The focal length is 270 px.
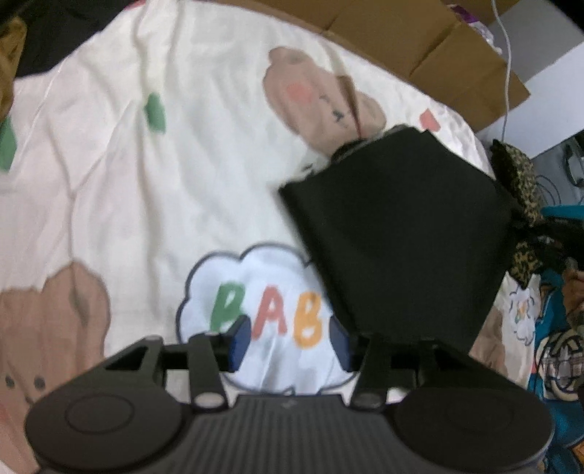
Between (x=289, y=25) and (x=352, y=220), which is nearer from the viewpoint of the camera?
(x=352, y=220)

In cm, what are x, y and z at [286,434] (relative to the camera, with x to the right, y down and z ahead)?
(-0.1, 3.8, 4.8)

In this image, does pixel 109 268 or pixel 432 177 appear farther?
pixel 432 177

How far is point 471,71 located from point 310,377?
63.8 centimetres

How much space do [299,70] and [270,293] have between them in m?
0.305

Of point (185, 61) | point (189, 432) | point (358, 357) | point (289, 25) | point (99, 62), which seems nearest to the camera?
point (189, 432)

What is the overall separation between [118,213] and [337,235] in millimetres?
194

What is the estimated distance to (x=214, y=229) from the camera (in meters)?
0.224

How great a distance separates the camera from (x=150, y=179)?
0.689 feet

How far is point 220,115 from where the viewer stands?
0.255 metres

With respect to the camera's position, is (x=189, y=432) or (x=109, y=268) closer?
(x=189, y=432)

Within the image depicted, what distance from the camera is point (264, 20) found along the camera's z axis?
333mm

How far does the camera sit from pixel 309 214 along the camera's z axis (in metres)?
0.243

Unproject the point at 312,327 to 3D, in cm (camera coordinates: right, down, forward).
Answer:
(2.0, 6.5, 23.0)

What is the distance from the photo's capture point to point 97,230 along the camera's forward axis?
182mm

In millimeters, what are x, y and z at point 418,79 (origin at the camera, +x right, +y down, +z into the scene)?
(288, -389, 467)

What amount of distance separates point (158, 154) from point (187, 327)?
0.157 metres

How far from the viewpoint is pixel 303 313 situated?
0.756ft

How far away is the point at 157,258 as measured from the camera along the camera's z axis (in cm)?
19.9

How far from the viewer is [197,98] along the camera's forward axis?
24.9 centimetres

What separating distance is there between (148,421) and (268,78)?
35.9 centimetres

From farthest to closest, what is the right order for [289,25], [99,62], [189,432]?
[289,25]
[99,62]
[189,432]

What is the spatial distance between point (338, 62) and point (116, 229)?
39.7cm
